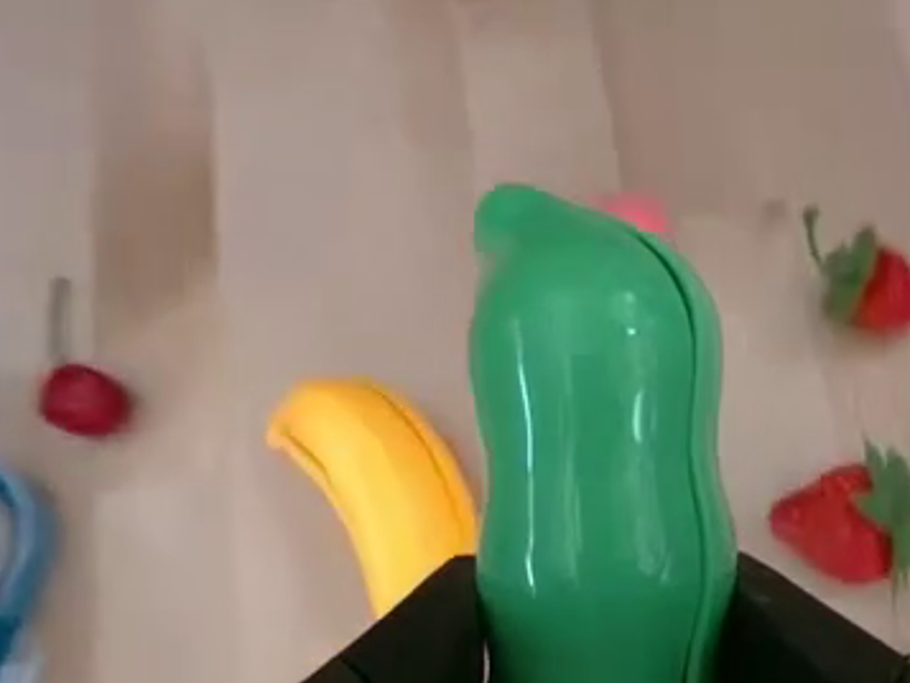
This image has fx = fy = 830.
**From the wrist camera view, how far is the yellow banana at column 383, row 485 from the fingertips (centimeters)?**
approx. 12.4 centimeters

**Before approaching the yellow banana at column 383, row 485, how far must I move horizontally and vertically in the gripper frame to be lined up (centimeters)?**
left 4.8 centimeters; down 2.9 centimeters

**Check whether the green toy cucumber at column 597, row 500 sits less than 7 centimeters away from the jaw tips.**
yes

